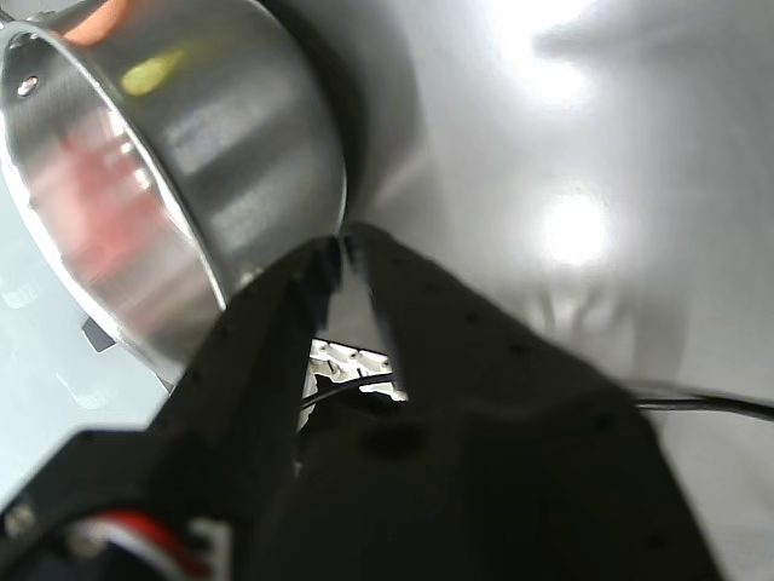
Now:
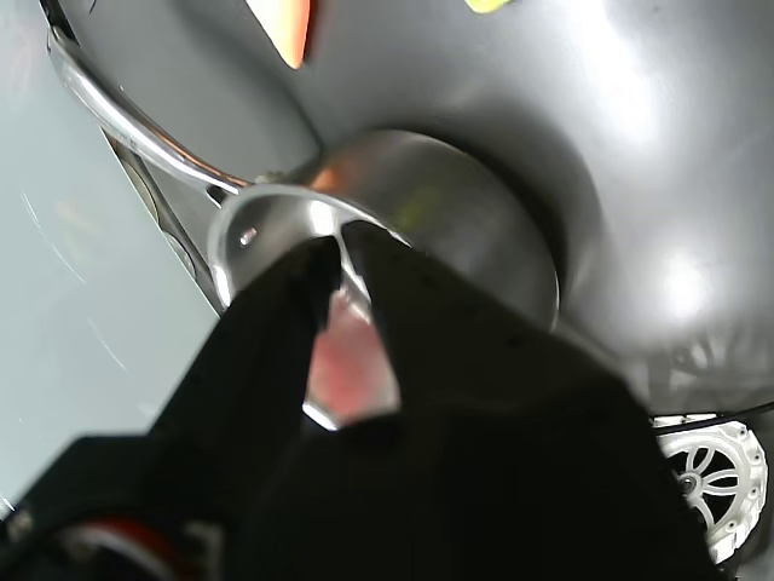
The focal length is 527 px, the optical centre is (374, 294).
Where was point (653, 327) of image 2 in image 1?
[473, 259]
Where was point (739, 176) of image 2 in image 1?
[630, 77]
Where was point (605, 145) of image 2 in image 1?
[430, 0]
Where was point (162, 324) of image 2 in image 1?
out of view
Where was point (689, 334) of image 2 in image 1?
[523, 281]
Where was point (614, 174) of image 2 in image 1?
[439, 41]
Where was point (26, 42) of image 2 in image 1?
out of view
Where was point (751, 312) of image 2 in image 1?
[617, 274]
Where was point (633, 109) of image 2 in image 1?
out of view
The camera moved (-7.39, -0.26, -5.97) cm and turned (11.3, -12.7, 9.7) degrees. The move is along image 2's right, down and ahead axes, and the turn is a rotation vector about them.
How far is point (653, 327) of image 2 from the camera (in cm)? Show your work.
Same point in image 1: (473, 259)
Lens distortion: too large to triangulate
Depth ≈ 28.1 cm
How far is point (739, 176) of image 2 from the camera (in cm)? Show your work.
Same point in image 1: (630, 77)
Lens distortion: too large to triangulate
Depth ≈ 19.4 cm
